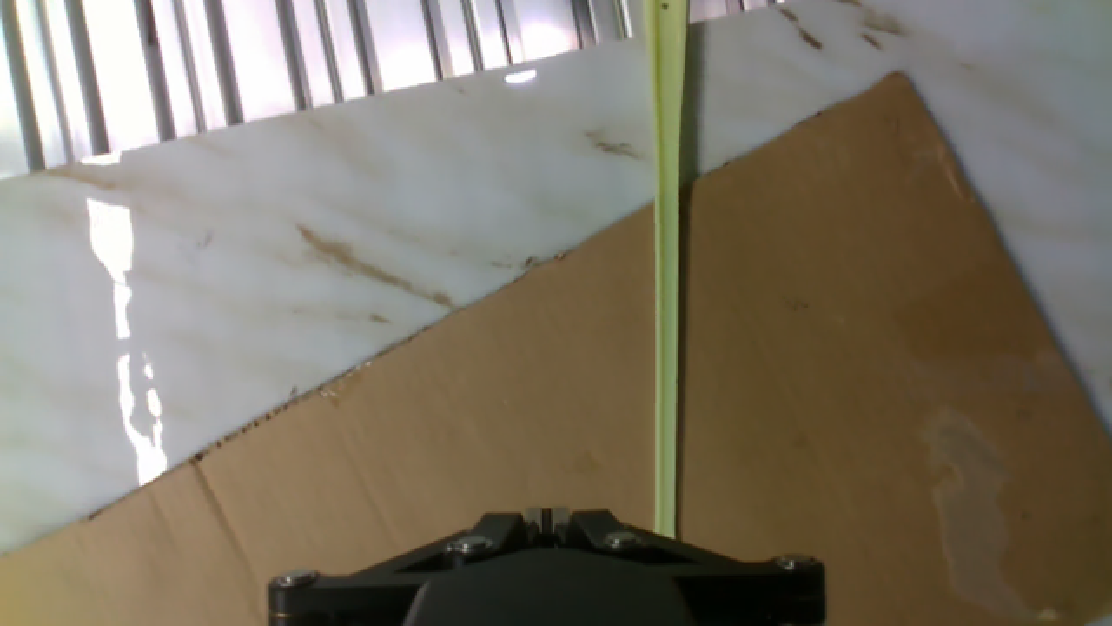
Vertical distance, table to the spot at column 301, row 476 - 0.000 m
